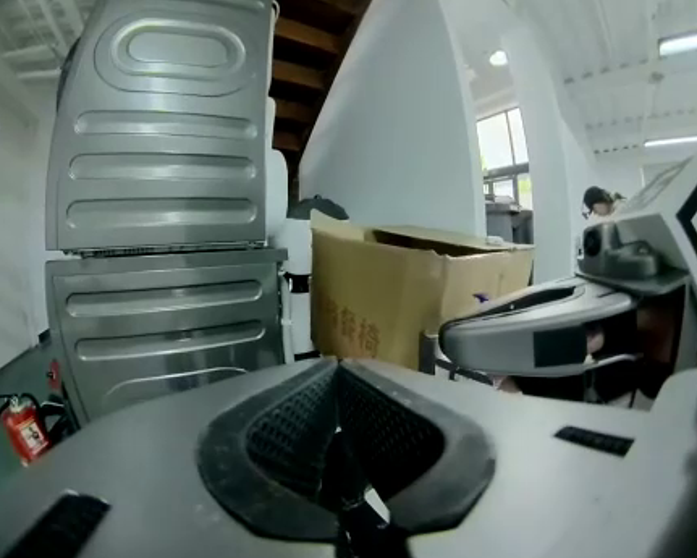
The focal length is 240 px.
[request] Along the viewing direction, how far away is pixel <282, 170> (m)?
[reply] Looks like 0.557 metres.
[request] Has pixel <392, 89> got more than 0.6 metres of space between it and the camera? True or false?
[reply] true
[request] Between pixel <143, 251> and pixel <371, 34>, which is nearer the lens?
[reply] Pretty sure it's pixel <143, 251>.
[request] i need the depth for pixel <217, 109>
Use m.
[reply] I'd estimate 0.399 metres.
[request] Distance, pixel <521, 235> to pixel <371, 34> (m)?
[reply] That's roughly 1.666 metres.
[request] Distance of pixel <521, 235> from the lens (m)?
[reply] Depth: 1.490 metres.
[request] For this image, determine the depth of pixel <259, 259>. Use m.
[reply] 0.515 metres.
